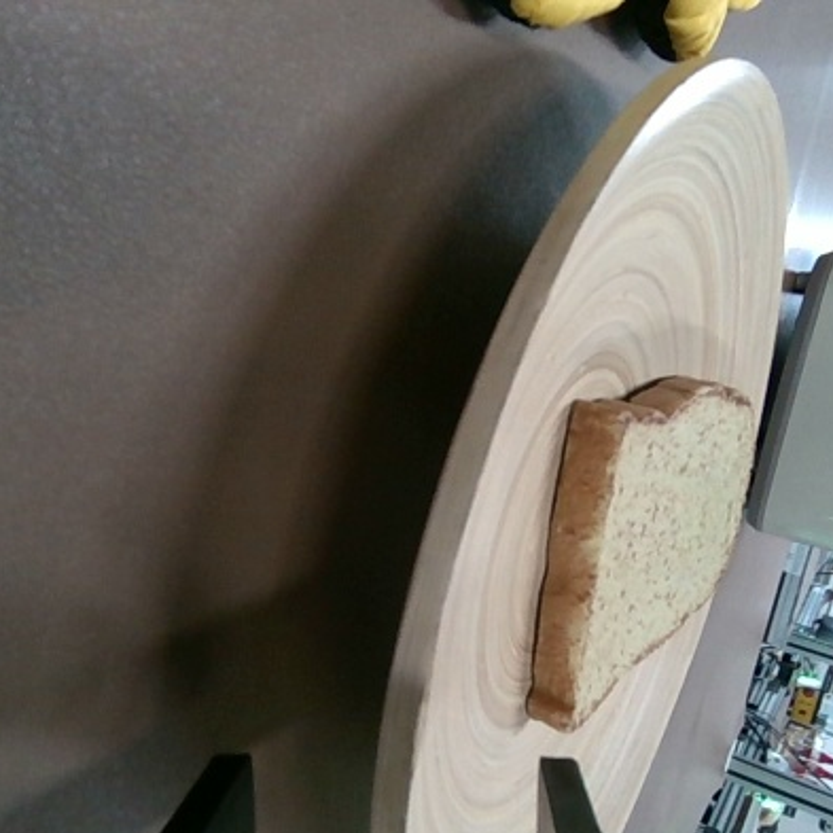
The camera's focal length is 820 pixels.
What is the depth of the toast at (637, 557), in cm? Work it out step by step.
Real span ≈ 11.8 cm
Opposite edges: (614, 685), (672, 376)
Span in pixels = √((672 - 614)² + (685 - 376)²) = 314 px
Distance from the camera = focal length × real span / span in pixels = 820 × 11.8 / 314 = 30.8 cm
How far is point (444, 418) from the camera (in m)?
0.218
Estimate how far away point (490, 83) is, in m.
0.195
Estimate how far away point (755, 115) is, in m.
0.242
